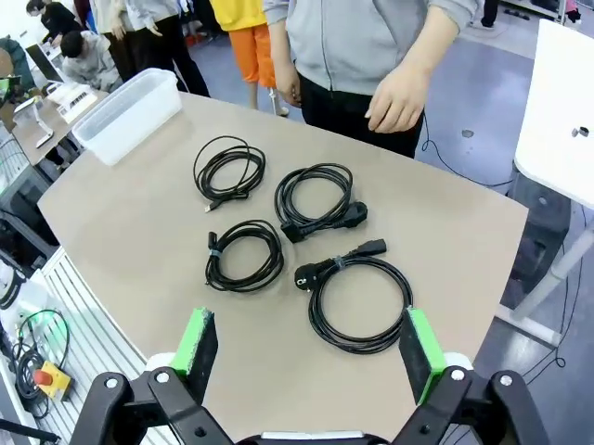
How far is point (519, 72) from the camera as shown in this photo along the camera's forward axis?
214.3 cm

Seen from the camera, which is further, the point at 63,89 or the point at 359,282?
the point at 63,89

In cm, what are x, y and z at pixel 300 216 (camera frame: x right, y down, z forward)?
(0.2, -2.6, 60.1)

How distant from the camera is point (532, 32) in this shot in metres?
2.438

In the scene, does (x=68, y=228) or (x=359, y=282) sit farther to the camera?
(x=68, y=228)

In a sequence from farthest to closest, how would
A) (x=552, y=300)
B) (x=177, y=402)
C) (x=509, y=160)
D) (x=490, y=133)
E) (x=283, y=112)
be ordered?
(x=283, y=112) → (x=490, y=133) → (x=509, y=160) → (x=552, y=300) → (x=177, y=402)

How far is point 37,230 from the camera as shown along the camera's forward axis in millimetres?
1774

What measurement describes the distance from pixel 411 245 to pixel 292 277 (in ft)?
0.664

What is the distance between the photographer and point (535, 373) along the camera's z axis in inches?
40.96

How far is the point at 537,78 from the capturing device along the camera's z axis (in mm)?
747

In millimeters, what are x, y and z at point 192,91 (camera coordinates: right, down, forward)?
(-726, -953, 2081)

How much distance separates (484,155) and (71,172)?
6.658ft

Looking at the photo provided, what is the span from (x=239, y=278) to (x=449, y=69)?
8.399 feet

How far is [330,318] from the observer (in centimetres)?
49.2

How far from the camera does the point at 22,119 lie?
73.88 inches

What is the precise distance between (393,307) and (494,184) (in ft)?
4.925

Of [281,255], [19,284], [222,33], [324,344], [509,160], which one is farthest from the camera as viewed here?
[222,33]

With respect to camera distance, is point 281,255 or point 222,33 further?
point 222,33

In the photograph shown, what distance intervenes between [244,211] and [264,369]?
306mm

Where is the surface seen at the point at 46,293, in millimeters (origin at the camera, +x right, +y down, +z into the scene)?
(-770, 191, 809)

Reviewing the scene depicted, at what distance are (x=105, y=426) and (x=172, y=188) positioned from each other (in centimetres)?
72.4

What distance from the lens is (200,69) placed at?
10.010ft

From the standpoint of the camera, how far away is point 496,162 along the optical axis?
1691 mm
